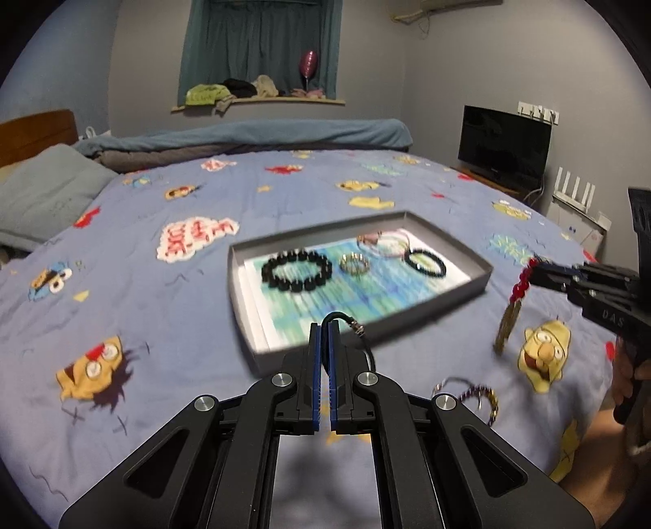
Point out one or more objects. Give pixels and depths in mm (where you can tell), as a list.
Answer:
- black cord bracelet (358,330)
- gold ring (355,263)
- black bead bracelet (297,273)
- dark bracelet (425,263)
- grey tray (484,277): 263 mm
- thin bangle (383,242)

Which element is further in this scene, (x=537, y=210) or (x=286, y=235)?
(x=537, y=210)

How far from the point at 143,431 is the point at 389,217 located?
42.7 cm

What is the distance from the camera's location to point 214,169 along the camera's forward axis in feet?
2.546

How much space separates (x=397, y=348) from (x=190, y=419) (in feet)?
0.648

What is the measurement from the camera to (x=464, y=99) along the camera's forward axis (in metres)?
1.444

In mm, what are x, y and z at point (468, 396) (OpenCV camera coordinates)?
(126, 112, 173)

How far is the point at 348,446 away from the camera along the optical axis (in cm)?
14.9

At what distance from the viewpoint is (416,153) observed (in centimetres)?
217.5

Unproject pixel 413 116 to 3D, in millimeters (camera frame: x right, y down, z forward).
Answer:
(890, -1538, 2072)

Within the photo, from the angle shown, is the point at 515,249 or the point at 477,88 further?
the point at 477,88

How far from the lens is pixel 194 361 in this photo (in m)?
0.196

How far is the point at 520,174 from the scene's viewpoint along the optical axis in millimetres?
1111

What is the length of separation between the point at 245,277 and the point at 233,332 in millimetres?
92

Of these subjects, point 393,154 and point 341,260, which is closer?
point 341,260

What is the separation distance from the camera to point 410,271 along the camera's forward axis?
321 millimetres

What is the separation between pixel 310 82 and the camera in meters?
2.239

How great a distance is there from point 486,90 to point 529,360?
6.652 feet
